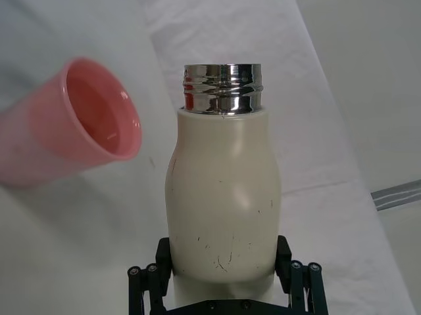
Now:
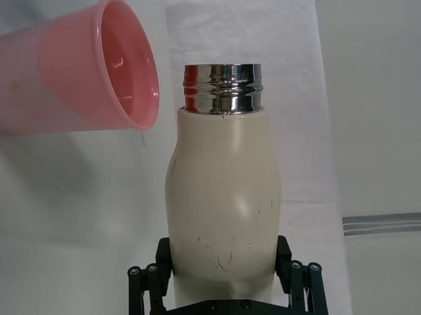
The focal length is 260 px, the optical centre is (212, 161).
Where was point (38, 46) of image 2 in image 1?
[26, 114]
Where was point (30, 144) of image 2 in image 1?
[46, 190]
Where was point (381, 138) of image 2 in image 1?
[398, 102]
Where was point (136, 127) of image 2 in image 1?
[121, 159]
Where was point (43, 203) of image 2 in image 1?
[67, 238]
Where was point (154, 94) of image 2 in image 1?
[135, 125]
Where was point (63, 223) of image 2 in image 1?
[88, 251]
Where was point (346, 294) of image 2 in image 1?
[391, 271]
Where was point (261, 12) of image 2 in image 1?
[242, 11]
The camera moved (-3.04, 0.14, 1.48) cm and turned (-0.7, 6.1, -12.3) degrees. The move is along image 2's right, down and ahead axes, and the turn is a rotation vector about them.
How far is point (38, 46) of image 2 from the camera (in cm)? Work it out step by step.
Same point in image 1: (26, 114)
Lens distortion: small
Without the rotation = (26, 114) rotated by (0.7, -6.1, 12.3) degrees = (-3, 61)
Parallax in x = -3 - 38 = -41 px
Pixels from centre = -3 - 212 = -215 px
Depth = (focal length * move right - pixels from centre * move ahead) / parallax = (260 * (-3.04) - (-215) * 1.48) / (-41) = (-790.4 - (-318.2)) / (-41) = -472.2 / (-41) = 11.5 cm
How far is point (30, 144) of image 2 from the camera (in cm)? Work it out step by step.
Same point in image 1: (46, 190)
Lens distortion: small
Without the rotation = (46, 190) rotated by (0.7, -6.1, 12.3) degrees = (2, 147)
Parallax in x = 2 - 30 = -28 px
Pixels from centre = 2 - 212 = -210 px
Depth = (focal length * move right - pixels from centre * move ahead) / parallax = (260 * (-3.04) - (-210) * 1.48) / (-28) = (-790.4 - (-310.8)) / (-28) = -479.6 / (-28) = 17.1 cm
